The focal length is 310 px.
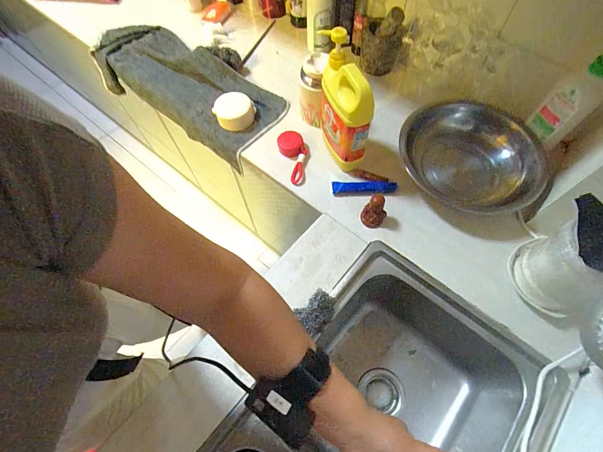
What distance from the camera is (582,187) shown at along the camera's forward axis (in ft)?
1.635

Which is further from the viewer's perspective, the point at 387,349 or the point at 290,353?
the point at 387,349

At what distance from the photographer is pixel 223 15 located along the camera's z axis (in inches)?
36.46

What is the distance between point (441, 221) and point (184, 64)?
77.5 cm

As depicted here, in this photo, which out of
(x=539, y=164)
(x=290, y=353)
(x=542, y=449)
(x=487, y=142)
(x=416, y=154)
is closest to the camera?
(x=290, y=353)

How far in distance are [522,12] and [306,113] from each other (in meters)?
0.508

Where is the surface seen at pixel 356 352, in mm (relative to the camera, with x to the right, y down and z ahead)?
(138, 312, 746)

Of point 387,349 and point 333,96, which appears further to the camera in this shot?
point 387,349

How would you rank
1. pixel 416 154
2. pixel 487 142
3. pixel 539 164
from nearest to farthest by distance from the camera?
pixel 539 164
pixel 487 142
pixel 416 154

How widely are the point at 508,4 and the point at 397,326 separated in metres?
0.759

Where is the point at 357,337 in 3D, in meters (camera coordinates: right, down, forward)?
(0.140, 0.276, 0.750)

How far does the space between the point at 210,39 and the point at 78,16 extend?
0.628m

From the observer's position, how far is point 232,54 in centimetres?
83.5

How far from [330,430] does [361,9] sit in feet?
3.205

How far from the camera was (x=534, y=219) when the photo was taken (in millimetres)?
616

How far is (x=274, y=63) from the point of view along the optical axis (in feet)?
2.923

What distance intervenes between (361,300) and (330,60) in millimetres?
543

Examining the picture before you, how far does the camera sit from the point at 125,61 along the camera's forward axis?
874 millimetres

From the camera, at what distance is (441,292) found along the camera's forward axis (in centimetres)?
58.5

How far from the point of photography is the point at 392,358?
0.720m

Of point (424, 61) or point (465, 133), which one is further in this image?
point (424, 61)

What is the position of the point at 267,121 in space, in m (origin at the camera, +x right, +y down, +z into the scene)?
(-0.084, -0.264, 0.788)

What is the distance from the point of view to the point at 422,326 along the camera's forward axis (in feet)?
2.316
